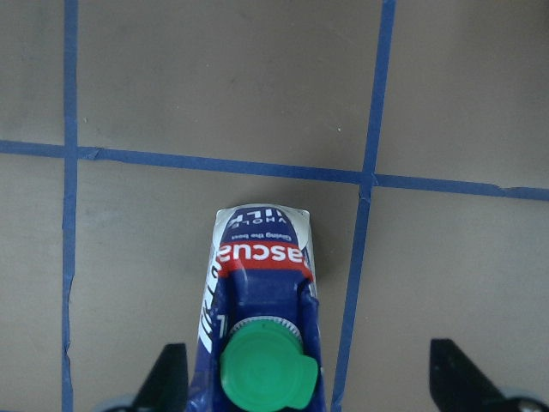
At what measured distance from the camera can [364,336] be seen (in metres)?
0.34

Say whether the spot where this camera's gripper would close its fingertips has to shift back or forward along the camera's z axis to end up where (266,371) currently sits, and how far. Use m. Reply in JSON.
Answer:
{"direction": "back", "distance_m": 0.019}

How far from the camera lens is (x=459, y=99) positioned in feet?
1.02

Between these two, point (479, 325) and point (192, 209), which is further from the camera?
point (479, 325)

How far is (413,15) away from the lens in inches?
11.84

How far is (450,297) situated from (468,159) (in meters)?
0.12

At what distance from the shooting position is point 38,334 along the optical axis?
0.34 meters

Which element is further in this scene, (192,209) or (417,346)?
(417,346)

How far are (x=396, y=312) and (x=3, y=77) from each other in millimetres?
366

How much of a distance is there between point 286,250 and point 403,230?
19.0 cm

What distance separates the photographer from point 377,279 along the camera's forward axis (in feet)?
1.10

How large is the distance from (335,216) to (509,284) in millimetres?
162

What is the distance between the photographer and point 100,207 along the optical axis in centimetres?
32.1

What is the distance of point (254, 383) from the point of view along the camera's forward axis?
0.465 ft

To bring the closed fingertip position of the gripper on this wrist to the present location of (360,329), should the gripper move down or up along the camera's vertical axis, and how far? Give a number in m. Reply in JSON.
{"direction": "down", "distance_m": 0.048}

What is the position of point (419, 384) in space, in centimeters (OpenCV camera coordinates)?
(12.7, 15.9, 35.4)

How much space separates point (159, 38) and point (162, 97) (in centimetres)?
4.3

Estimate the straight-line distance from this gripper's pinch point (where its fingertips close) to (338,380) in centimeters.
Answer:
21.8

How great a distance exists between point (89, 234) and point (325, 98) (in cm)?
21.9

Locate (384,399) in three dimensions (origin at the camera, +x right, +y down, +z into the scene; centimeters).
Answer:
(9.7, 17.3, 35.6)

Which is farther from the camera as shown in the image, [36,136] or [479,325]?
[479,325]

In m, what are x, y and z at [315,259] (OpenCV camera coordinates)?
(0.032, 0.045, 0.332)

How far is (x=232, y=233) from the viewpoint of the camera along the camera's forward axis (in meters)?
0.18

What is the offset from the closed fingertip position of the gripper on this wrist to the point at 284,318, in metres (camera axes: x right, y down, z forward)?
(-0.009, -0.015, -0.008)

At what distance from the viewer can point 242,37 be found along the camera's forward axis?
301 millimetres
